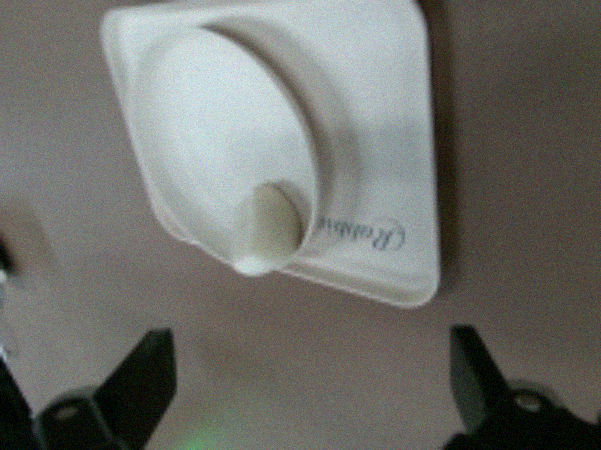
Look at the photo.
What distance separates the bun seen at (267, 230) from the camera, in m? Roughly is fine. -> 0.35 m
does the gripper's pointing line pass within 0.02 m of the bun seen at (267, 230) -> no
